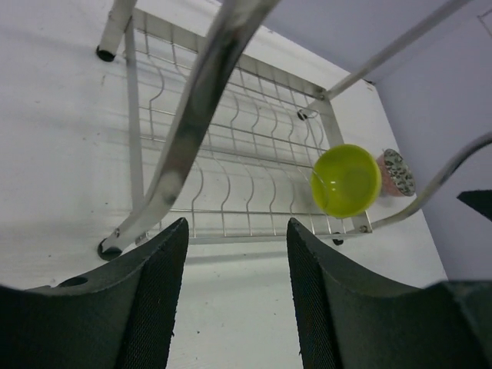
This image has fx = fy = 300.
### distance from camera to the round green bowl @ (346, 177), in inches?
It's 19.3 inches away.

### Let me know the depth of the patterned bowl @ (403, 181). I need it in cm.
The camera is 71.7 centimetres from the patterned bowl @ (403, 181).

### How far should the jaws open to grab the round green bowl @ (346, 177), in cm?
About 10.5 centimetres, judging by the image.

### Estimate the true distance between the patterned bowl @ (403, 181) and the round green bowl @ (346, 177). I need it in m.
I'd say 0.311 metres.

